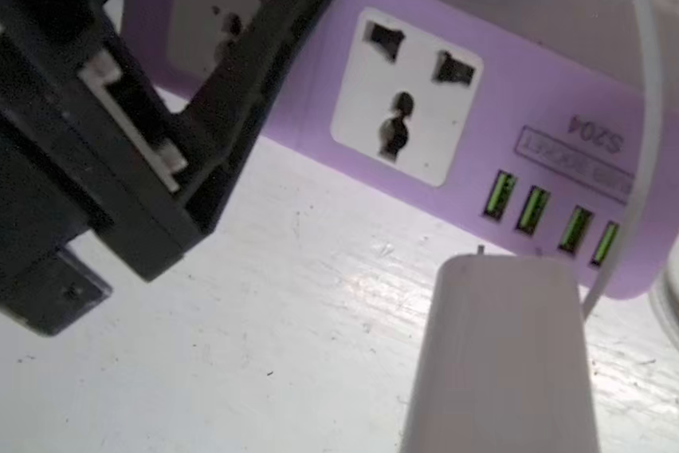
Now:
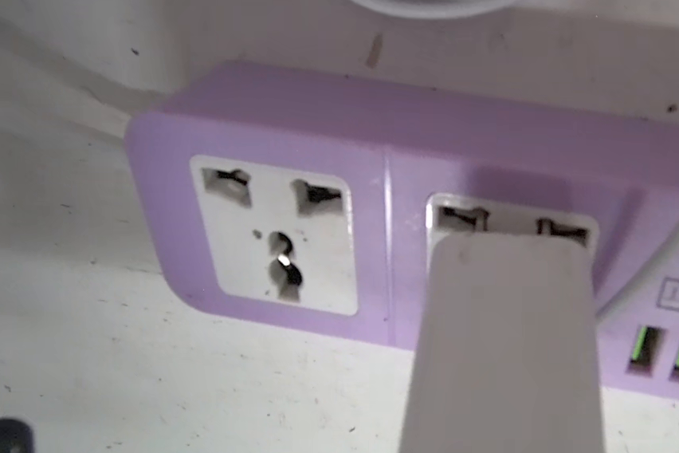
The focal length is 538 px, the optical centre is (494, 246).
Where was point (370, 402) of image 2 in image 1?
[294, 344]
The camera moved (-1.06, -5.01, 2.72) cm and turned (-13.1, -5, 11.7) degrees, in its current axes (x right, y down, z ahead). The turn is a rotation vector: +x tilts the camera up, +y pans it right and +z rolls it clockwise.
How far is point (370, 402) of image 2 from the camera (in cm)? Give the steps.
In image 1: (294, 344)
Lens distortion: small, but non-square pixels can throw off triangulation
Estimated depth ≈ 18.5 cm
